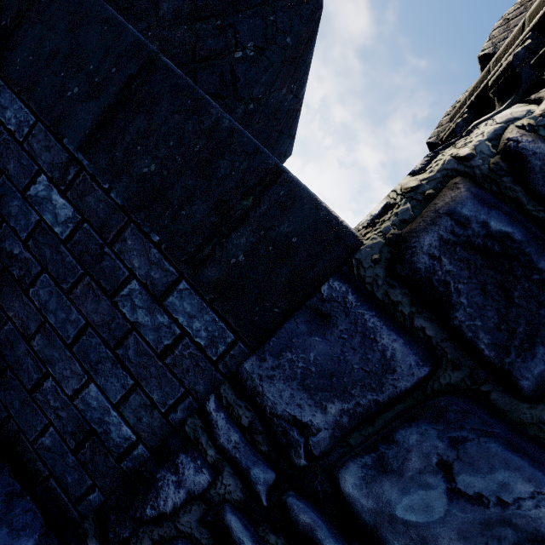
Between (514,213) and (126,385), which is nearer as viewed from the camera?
(514,213)

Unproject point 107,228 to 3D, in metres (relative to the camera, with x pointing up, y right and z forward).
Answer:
(0.18, -0.69, 1.14)

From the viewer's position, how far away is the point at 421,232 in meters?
0.86

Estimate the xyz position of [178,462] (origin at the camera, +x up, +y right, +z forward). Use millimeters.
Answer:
(-720, -356, 1031)

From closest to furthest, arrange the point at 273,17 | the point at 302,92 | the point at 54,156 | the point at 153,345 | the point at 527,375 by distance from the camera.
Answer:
the point at 527,375
the point at 153,345
the point at 54,156
the point at 273,17
the point at 302,92

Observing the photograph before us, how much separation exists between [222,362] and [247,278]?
0.33 meters

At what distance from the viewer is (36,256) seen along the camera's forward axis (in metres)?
1.21

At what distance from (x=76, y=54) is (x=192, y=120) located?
651 mm

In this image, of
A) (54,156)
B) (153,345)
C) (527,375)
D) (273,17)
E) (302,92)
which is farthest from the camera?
(302,92)

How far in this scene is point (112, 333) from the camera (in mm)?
1128

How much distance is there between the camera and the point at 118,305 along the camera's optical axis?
1.12 m

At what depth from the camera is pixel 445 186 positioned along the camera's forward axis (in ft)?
2.81

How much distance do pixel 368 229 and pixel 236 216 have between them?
1.57ft

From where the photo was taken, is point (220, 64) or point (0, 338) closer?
point (0, 338)

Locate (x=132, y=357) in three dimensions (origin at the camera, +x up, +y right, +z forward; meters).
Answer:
(-0.34, -0.57, 1.11)

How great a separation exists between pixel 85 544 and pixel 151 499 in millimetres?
394

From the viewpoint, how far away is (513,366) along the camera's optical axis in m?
0.80

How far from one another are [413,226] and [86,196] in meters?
1.29

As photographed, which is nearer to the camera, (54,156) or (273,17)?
(54,156)

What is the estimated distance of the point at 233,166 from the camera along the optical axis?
1021mm

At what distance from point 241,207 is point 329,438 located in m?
0.86

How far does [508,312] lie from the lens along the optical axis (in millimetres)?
805

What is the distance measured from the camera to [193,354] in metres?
1.05
